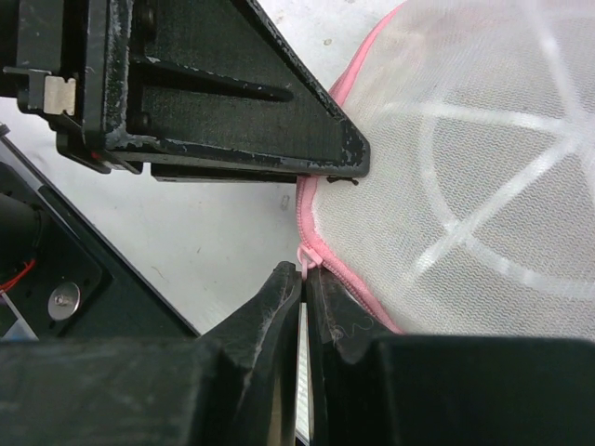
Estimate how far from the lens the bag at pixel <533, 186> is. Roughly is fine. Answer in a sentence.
The depth is 15 centimeters.
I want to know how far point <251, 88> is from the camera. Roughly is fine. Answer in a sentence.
It's about 13 centimeters away.
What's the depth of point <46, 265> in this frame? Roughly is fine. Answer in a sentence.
Its depth is about 34 centimeters.
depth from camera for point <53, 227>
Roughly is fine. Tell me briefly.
Around 35 centimeters.
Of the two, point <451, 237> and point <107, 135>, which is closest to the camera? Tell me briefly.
Going with point <107, 135>.
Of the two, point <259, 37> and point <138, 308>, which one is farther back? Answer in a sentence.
It's point <138, 308>.
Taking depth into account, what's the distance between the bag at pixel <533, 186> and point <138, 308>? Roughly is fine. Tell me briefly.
Somewhere around 27 centimeters.
